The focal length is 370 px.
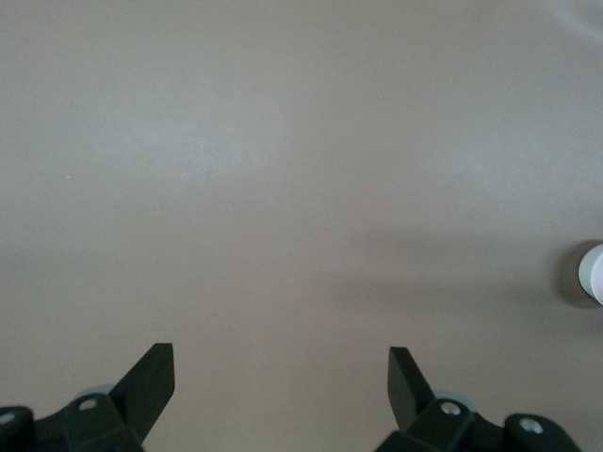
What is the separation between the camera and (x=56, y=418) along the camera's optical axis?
106mm

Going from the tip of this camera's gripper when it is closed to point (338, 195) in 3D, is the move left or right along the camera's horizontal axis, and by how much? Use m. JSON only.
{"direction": "right", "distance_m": 0.068}

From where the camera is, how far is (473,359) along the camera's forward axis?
2.098 ft

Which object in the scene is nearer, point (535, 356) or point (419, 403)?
point (419, 403)

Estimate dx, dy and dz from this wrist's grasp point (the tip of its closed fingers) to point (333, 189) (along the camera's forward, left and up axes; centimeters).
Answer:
(45.3, -5.9, 13.0)

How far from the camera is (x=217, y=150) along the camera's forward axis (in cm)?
61.3

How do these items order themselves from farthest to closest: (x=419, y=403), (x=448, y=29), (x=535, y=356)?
(x=535, y=356) → (x=448, y=29) → (x=419, y=403)

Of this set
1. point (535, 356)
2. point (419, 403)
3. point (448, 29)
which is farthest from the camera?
point (535, 356)

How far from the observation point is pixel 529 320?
63.2 cm

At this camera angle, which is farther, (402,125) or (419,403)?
(402,125)

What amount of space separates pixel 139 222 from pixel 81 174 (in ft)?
0.42

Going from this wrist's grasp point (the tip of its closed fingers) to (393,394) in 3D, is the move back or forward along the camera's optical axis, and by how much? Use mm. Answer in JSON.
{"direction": "back", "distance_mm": 23}

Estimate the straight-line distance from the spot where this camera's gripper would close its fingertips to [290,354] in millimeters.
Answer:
506

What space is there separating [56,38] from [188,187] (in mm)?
327

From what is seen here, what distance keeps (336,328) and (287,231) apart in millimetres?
190

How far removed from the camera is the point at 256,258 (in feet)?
2.07

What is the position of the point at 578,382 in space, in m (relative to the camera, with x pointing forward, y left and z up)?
(0.639, -0.483, -0.270)

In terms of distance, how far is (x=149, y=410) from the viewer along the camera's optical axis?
12.9cm

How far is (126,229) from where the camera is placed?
24.75 inches

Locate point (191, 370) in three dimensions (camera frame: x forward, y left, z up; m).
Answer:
(0.651, 0.202, -0.252)

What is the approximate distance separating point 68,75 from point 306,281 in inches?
20.81

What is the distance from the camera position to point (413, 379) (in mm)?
123

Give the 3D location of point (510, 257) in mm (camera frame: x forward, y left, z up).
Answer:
(624, -354, -47)

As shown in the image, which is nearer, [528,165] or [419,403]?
[419,403]

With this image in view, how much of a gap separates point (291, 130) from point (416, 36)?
25.5 cm

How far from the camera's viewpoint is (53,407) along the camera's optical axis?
0.66 meters

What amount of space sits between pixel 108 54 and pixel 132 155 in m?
0.17
